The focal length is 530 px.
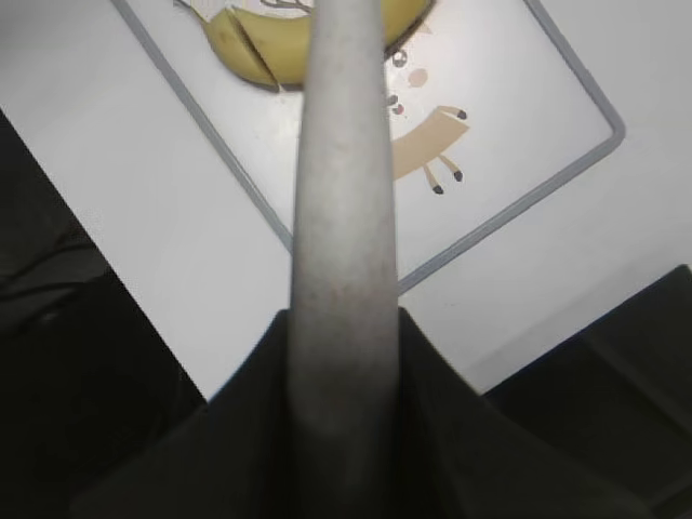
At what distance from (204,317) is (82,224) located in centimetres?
10.8

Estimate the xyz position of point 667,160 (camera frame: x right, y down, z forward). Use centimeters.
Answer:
(20.4, -5.0, 34.2)

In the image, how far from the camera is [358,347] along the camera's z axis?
3.49 inches

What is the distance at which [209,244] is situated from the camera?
37.1 centimetres

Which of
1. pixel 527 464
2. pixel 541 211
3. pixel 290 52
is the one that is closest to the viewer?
pixel 527 464

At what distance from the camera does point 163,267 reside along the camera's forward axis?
1.232 feet

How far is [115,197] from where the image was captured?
0.374 meters

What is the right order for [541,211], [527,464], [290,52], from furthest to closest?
[541,211], [290,52], [527,464]

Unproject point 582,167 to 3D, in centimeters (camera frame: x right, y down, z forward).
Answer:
(15.0, -4.6, 34.2)

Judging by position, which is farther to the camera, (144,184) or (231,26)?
(144,184)

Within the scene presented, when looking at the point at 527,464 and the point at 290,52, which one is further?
the point at 290,52

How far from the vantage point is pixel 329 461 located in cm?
8.9

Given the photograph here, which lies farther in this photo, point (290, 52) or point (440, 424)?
point (290, 52)

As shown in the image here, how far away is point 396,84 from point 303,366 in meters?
0.287

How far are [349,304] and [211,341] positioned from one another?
0.311 metres

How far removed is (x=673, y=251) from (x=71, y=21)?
429 millimetres

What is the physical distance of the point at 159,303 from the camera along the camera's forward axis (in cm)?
37.8

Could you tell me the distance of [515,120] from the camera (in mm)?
343

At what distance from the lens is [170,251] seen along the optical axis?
37.4 centimetres

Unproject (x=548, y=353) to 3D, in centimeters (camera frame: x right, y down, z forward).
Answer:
(13.5, 7.6, 35.8)

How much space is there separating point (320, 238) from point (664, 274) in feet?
1.092

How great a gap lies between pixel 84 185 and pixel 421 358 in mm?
348

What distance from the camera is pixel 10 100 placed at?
0.375 m
